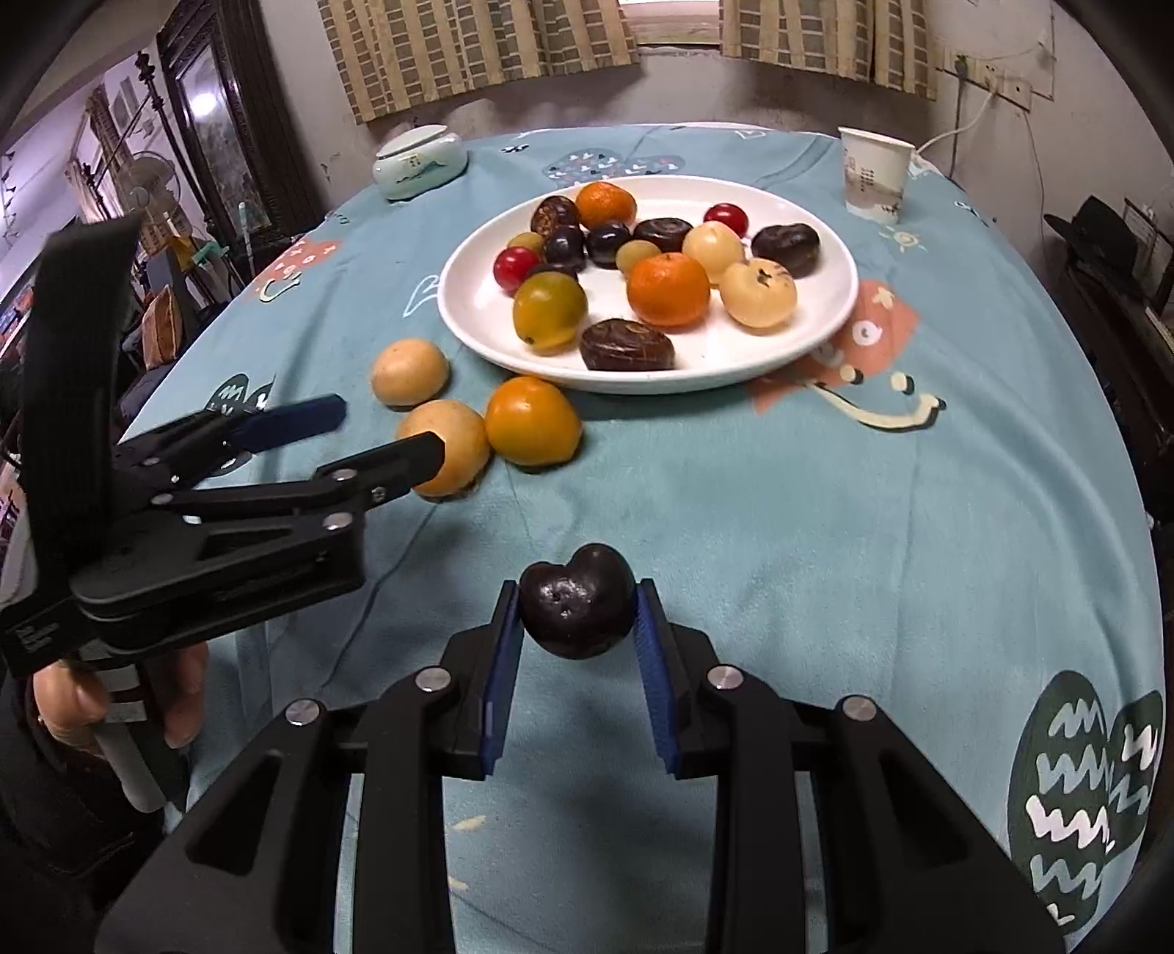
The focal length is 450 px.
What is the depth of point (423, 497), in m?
0.20
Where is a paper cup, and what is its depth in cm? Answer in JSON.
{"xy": [874, 173], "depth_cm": 25.5}
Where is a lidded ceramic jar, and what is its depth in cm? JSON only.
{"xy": [420, 161], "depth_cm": 45.8}
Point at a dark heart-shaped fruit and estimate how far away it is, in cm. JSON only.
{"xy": [577, 610], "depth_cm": 10.6}
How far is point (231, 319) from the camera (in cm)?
40.1
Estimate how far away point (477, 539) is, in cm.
18.6
